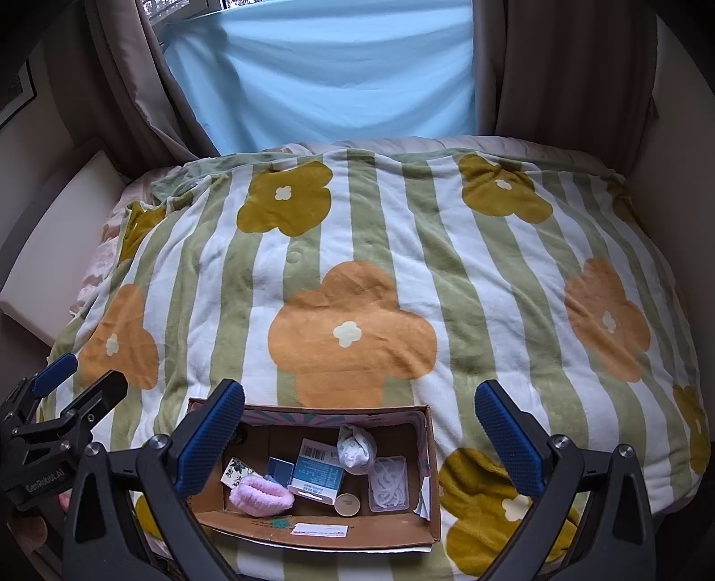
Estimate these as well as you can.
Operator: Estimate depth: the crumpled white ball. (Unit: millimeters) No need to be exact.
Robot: ~283 millimetres.
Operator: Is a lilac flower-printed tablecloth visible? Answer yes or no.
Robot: No.
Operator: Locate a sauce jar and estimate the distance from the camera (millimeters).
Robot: Not in frame.
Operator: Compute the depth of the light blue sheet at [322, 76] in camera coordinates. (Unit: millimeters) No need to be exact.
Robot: ~685 millimetres.
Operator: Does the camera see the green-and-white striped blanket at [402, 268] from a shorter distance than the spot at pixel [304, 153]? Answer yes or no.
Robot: Yes.
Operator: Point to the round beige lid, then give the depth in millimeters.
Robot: [347, 504], 280 millimetres
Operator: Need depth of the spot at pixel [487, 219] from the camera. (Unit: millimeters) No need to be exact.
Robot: ~509 millimetres.
